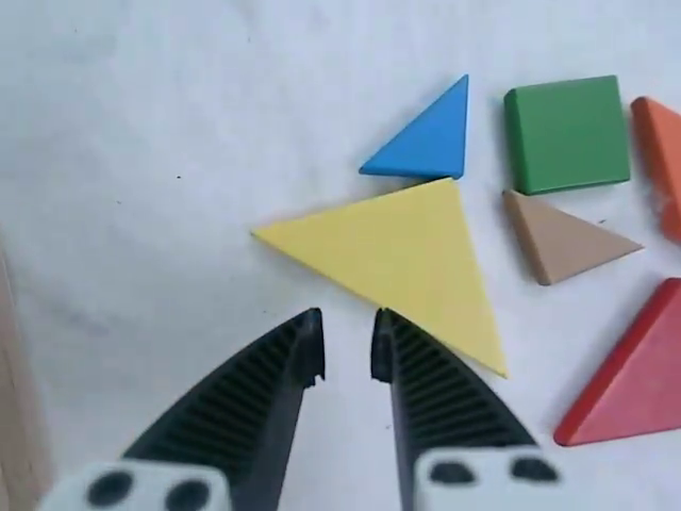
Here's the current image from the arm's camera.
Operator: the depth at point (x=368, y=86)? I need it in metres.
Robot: 0.162 m
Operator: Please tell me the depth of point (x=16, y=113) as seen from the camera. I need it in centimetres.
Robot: 16.1 cm
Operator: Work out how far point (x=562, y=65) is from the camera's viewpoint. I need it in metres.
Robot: 0.163 m
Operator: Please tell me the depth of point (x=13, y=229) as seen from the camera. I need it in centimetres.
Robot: 16.1 cm
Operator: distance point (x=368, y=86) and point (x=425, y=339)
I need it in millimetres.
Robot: 91 mm
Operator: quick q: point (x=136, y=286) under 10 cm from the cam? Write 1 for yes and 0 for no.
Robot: 0
